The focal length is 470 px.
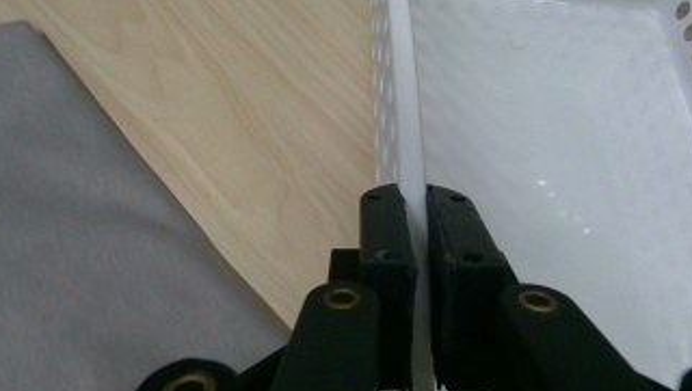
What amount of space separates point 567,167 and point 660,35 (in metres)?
0.109

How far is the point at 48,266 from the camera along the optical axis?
171mm

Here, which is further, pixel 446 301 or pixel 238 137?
pixel 238 137

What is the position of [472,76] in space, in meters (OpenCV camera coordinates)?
(0.063, -0.059, 0.229)

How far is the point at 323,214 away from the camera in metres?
0.203

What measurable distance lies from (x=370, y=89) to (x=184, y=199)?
10.0cm

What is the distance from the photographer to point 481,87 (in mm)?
227

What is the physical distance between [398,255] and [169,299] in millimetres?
123

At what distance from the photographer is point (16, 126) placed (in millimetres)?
204

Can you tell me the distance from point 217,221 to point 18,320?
0.076m

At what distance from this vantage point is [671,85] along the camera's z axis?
0.785 ft

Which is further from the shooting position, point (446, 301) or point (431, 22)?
point (431, 22)

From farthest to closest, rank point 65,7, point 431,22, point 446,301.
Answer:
1. point 65,7
2. point 431,22
3. point 446,301

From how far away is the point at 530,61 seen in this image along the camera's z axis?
23.5 cm

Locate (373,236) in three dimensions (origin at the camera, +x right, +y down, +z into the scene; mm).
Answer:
(5, 7, 82)

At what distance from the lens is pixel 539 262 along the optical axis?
0.195 meters

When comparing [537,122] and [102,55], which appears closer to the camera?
[537,122]

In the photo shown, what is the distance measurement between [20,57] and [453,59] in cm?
21.0

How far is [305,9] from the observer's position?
0.251m

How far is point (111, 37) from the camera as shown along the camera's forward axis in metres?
0.249

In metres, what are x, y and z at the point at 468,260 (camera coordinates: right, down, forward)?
(0.020, 0.011, 0.076)

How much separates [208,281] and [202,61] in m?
0.120

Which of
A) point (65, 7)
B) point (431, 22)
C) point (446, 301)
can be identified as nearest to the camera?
point (446, 301)
